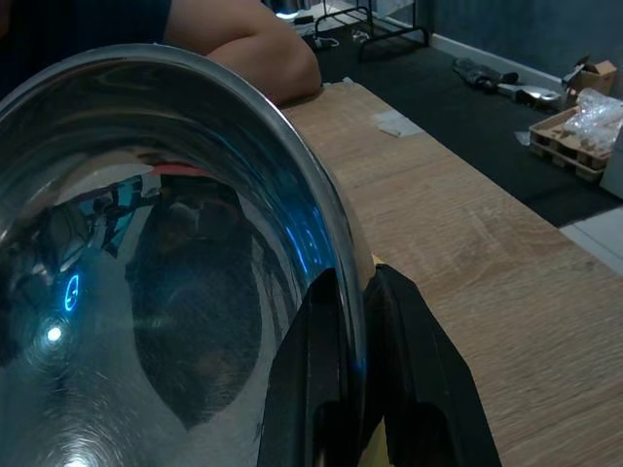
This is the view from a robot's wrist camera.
The point at (487, 279) is it farther from camera than the point at (411, 235)?
[A] Yes
[B] No
Answer: B
Find the depth of the point at (269, 220).
[A] 121 mm
[B] 58 mm
[C] 28 mm
[D] 251 mm
Answer: A
the depth at the point at (257, 220)?
[A] 227 mm
[B] 124 mm
[C] 68 mm
[D] 415 mm
Answer: B
How far from the camera would you say the point at (91, 194) is?
[A] 991 mm
[B] 282 mm
[C] 528 mm
[D] 150 mm
Answer: D
Identify the one closer to the camera: the point at (432, 366) or the point at (620, 242).
[A] the point at (432, 366)
[B] the point at (620, 242)
Answer: A
Please give distance of the point at (91, 194) from the point at (432, 366).
[A] 272 mm
[B] 140 mm
Answer: B
